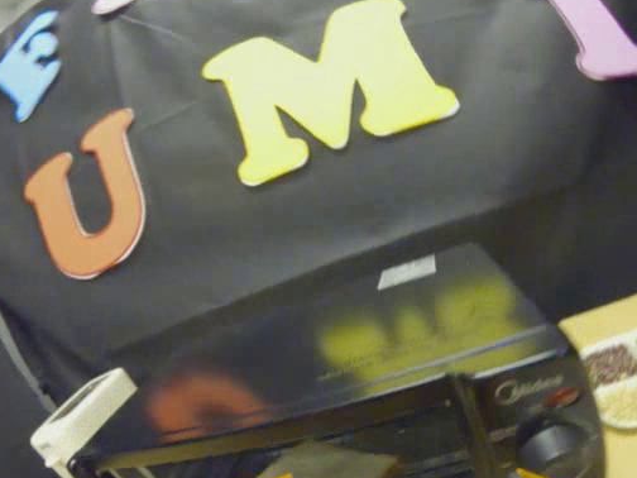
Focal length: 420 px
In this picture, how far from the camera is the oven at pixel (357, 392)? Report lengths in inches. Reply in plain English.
In camera coordinates, the oven at pixel (357, 392) has a depth of 6.5 in.
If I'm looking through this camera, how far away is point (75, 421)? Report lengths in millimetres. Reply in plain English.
The depth of point (75, 421) is 462 mm.
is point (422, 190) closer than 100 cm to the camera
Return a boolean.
True
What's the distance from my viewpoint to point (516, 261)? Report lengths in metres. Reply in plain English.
Point (516, 261) appears at a camera distance of 0.532 m.
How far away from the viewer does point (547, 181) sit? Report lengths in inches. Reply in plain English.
The distance between the lens and point (547, 181) is 20.2 in.
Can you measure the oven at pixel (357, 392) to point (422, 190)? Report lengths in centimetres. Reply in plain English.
The distance separating the oven at pixel (357, 392) and point (422, 190) is roughly 44.8 cm.
